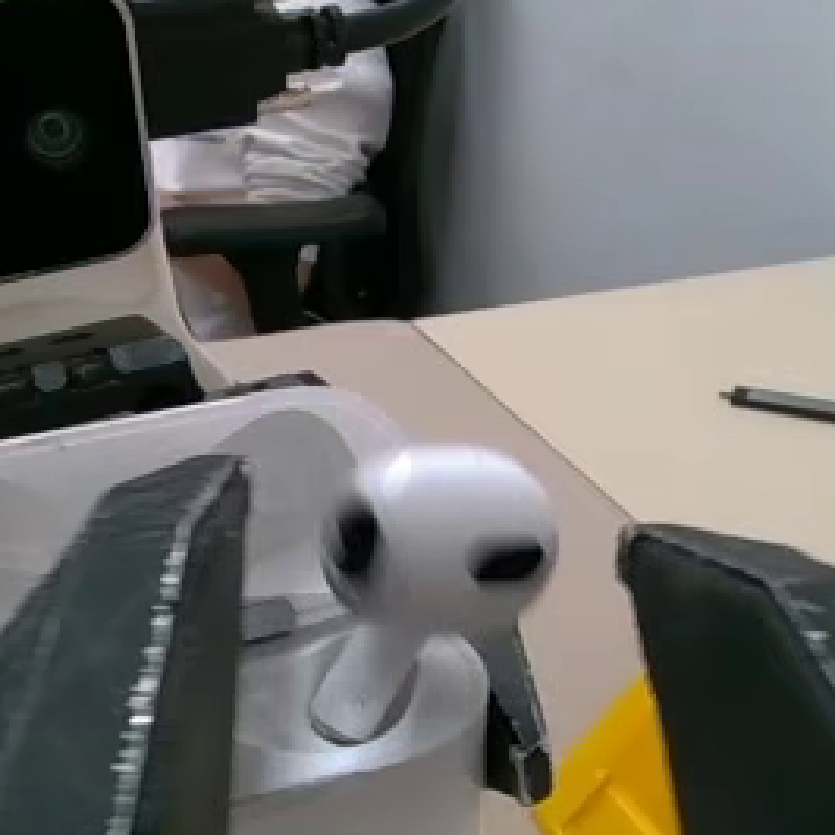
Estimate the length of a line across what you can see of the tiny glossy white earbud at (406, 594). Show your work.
Actual size ≈ 1.7 cm
Edge pixels: (335, 588), (529, 605)
Apparent size = √((529 − 335)² + (605 − 588)²) = 195 px
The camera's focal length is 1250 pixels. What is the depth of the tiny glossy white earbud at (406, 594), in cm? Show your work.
Depth = focal length × actual size ÷ apparent size = 1250 × 1.7 ÷ 195 = 10.9 cm
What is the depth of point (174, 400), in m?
0.157
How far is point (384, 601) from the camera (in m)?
0.102
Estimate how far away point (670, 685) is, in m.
0.093
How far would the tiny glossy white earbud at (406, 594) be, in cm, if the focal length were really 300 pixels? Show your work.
Depth = focal length × actual size ÷ apparent size = 300 × 1.7 ÷ 195 = 2.6 cm
